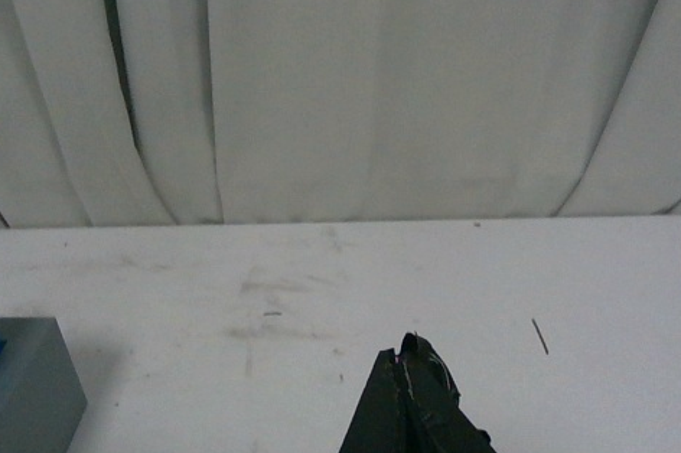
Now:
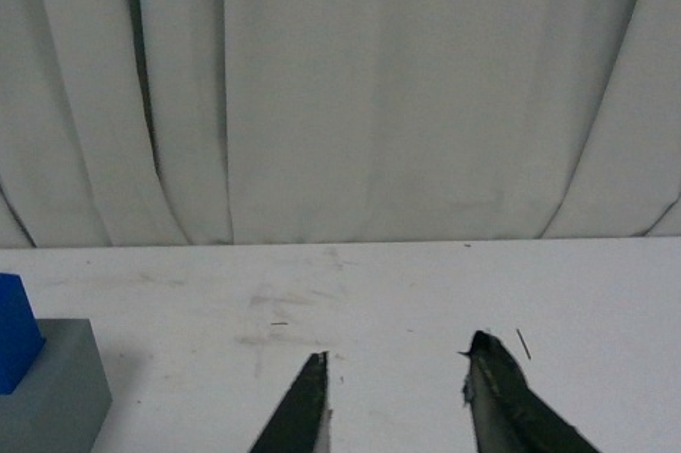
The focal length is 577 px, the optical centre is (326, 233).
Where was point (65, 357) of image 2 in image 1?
[26, 362]
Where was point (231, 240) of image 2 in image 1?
[221, 219]
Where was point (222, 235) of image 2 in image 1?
[211, 214]
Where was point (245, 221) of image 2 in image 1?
[236, 199]
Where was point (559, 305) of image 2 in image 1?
[577, 291]
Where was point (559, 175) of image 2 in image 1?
[579, 148]
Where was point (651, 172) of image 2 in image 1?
[680, 145]
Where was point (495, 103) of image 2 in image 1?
[512, 68]
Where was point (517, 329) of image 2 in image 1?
[532, 319]
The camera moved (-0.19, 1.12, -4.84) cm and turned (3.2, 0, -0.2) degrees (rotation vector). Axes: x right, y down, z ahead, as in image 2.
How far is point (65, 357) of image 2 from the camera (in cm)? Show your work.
Match in image 1: (26, 362)
Lens distortion: small
Corrected for the turn = (26, 362) rotated by (-3.2, 0, 0.2) degrees = (21, 395)
Disparity in x = 21 - 65 = -44 px
Pixels from centre = 21 - 326 = -305 px
Depth = (focal length * move right - pixels from centre * move ahead) / disparity = (577 * (-0.19) - (-305) * (-4.84)) / (-44) = (-109.63 - 1476.2) / (-44) = -1585.83 / (-44) = 36.0 cm
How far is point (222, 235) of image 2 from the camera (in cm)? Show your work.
Match in image 1: (211, 214)
Lens distortion: small
Corrected for the turn = (211, 214) rotated by (-3.2, 0, 0.2) degrees = (211, 246)
Disparity in x = 211 - 222 = -11 px
Pixels from centre = 211 - 326 = -115 px
Depth = (focal length * move right - pixels from centre * move ahead) / disparity = (577 * (-0.19) - (-115) * (-4.84)) / (-11) = (-109.63 - 556.6) / (-11) = -666.23 / (-11) = 60.6 cm
